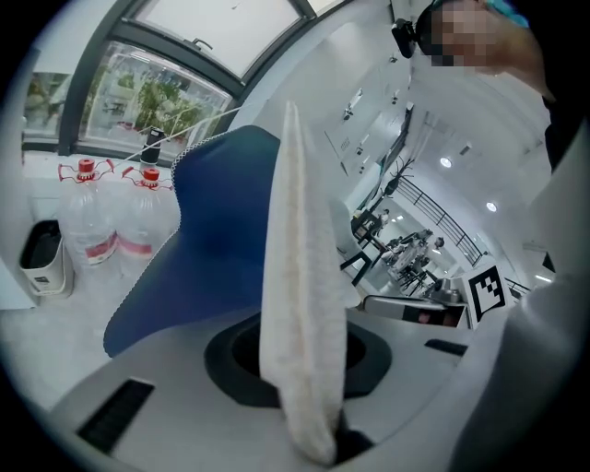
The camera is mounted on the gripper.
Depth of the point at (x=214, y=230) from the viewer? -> about 0.39 meters
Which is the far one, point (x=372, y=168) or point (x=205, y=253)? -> point (x=372, y=168)
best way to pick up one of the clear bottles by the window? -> Grip gently, keep it upright
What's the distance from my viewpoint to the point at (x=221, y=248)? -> about 0.42 meters
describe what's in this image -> A fisheye view of a bright indoor room with a long pale object up close, a large blue shape behind it, clear red-capped bottles near a window, and a work area in the background.
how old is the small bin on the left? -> Can't tell its age from the photo.
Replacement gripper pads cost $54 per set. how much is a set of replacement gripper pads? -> A set costs $54.
